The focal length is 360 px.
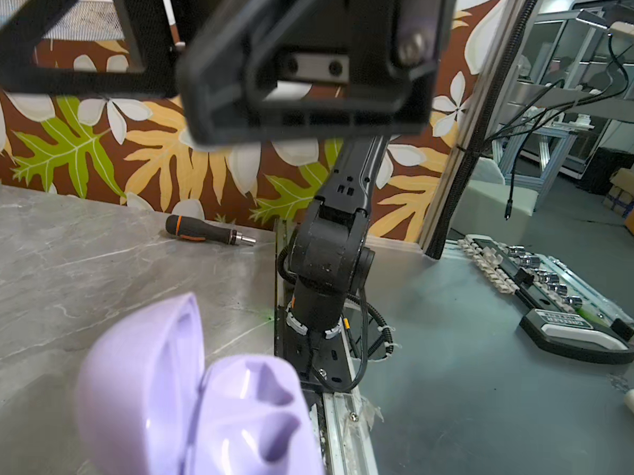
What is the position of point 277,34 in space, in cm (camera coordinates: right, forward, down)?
(-0.9, 7.3, -3.8)

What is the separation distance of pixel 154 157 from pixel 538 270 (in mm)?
735

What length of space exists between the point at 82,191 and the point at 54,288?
34.8cm

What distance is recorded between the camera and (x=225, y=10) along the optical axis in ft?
0.21

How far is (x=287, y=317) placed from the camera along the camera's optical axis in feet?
1.47

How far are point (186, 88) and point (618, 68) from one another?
0.80 meters

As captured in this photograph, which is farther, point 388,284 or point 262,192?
point 262,192

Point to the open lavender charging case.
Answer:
[252,461]

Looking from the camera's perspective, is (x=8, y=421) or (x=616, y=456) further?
(x=616, y=456)

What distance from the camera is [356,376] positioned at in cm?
41.2

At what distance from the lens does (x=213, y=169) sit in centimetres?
67.2

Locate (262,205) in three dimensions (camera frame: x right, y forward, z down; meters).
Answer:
(-0.113, 0.711, -0.060)

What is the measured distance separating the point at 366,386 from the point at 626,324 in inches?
17.47

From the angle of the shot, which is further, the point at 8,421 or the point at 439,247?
the point at 439,247

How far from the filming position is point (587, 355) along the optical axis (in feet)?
1.80

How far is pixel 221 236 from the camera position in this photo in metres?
0.59

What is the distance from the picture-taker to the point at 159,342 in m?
0.06

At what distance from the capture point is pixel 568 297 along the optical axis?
66.5 centimetres
